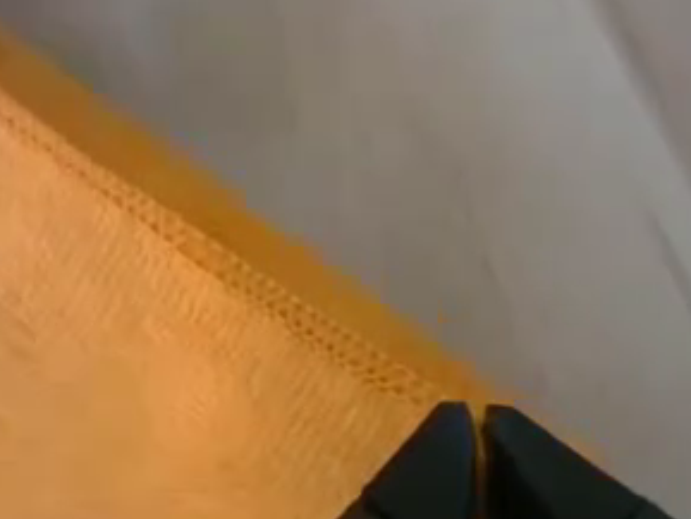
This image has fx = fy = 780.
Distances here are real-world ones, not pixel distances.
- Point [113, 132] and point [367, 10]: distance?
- about 5.9 cm
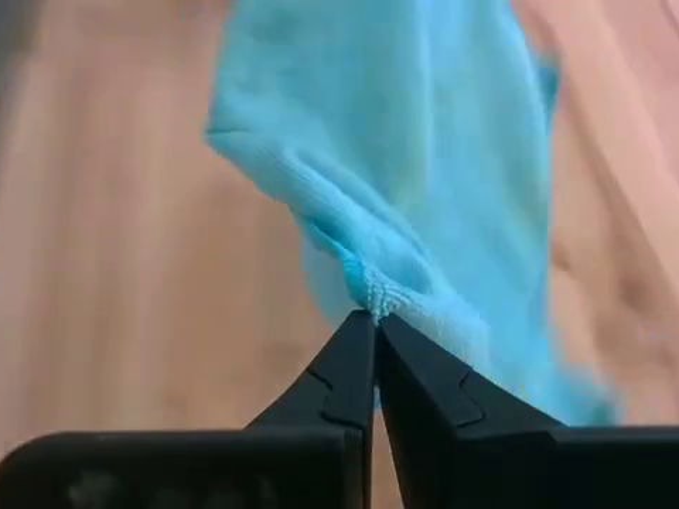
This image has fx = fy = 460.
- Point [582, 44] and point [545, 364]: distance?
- about 25.7 cm
